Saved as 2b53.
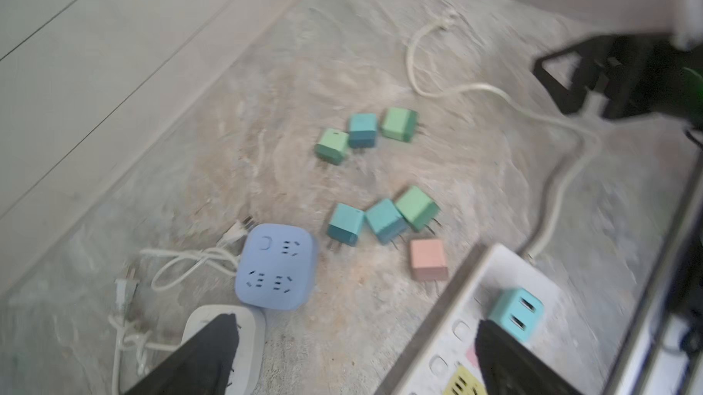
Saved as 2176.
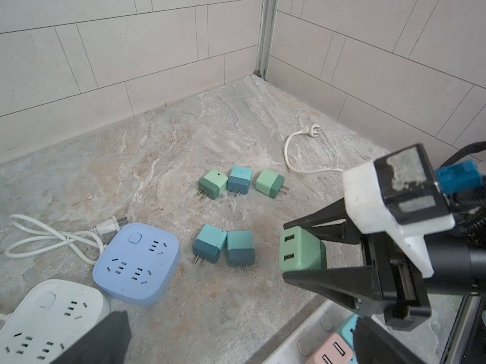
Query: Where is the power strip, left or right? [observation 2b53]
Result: right
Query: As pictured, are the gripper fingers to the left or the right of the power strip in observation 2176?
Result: right
